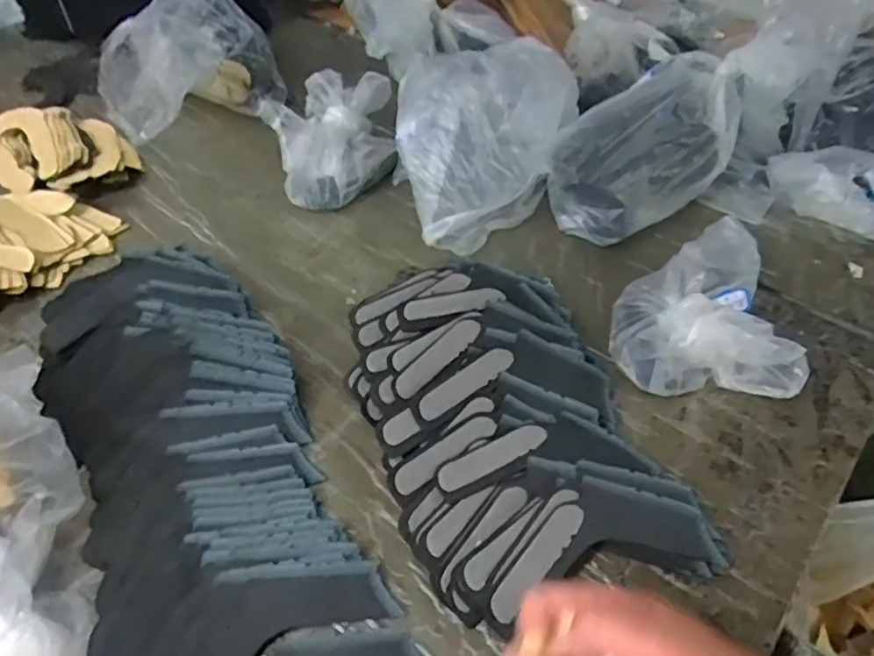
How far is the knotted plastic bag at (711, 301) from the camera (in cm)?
52.7
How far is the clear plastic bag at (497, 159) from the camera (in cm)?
65.7
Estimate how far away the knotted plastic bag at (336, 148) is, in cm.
70.3
